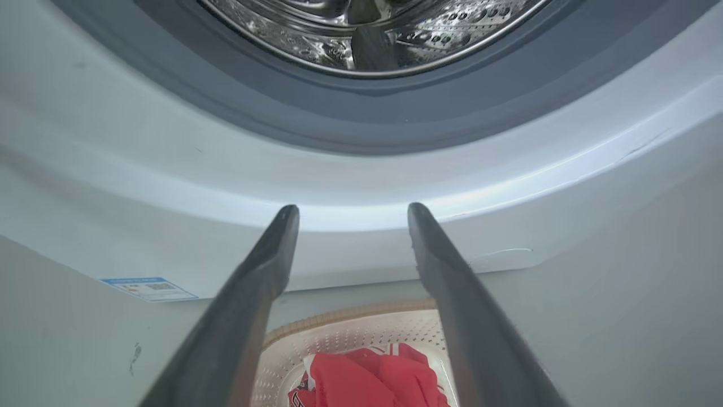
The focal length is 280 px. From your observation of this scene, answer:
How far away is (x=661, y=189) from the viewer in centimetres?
25.1

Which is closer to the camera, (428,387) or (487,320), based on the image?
(487,320)

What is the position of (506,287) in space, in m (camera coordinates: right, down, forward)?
(0.255, 0.158, 0.477)

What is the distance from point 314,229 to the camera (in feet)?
0.826

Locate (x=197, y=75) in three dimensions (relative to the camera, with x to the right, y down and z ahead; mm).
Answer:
(-85, -63, 142)

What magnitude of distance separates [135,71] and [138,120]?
1.36 inches

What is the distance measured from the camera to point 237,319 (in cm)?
6.6

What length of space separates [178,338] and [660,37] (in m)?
0.569

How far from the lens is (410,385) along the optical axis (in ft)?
1.066

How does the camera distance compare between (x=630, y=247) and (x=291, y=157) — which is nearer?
(x=291, y=157)

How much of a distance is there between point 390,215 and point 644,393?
1.689 ft

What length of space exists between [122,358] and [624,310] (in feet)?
2.657

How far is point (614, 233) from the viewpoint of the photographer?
55.8cm

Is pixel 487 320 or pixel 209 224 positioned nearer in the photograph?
pixel 487 320

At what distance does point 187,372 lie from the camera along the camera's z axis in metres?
0.053

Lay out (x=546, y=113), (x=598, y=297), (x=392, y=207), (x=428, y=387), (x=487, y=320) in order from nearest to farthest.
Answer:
(x=487, y=320) → (x=546, y=113) → (x=392, y=207) → (x=428, y=387) → (x=598, y=297)

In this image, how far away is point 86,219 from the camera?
0.670 ft

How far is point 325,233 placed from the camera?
25.7 cm

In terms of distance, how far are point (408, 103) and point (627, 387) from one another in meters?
0.555

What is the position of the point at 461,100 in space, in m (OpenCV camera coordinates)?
(0.072, -0.068, 0.196)

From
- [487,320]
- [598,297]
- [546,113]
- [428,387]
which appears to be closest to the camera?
[487,320]

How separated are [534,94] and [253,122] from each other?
177 millimetres

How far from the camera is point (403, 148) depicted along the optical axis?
0.202 metres
